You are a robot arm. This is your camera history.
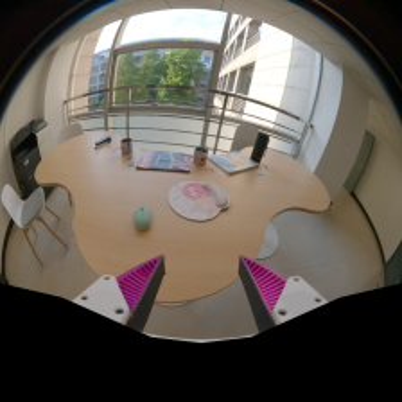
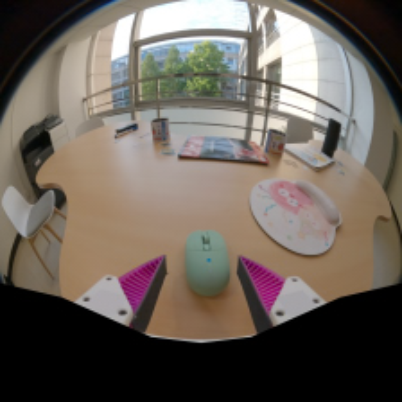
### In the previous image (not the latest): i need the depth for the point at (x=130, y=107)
1778 mm

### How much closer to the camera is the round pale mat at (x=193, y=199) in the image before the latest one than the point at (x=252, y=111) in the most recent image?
950 mm

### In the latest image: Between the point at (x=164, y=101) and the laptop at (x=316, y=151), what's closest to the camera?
The laptop at (x=316, y=151)

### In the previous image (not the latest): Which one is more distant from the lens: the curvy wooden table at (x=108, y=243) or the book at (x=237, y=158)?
The book

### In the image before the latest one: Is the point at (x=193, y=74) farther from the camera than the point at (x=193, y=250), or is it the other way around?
The point at (x=193, y=74)

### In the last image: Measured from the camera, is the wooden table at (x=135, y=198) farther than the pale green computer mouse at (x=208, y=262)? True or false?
True

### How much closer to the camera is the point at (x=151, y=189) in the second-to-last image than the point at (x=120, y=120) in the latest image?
1297 mm

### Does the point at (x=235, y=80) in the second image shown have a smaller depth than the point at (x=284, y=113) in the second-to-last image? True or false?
True

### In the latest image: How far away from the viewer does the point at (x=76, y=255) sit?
200 mm

